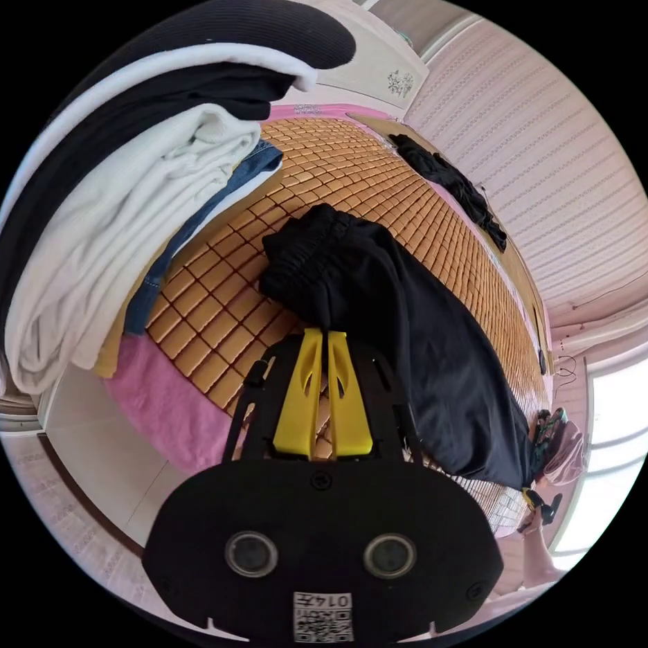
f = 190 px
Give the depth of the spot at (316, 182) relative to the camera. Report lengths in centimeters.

31.1 cm

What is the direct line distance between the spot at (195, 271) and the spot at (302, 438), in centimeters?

22.0 cm

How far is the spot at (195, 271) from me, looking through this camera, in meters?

0.196 m

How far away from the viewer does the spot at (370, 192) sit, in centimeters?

37.5 cm

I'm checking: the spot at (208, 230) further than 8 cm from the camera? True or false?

True

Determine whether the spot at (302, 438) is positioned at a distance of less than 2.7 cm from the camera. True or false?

False

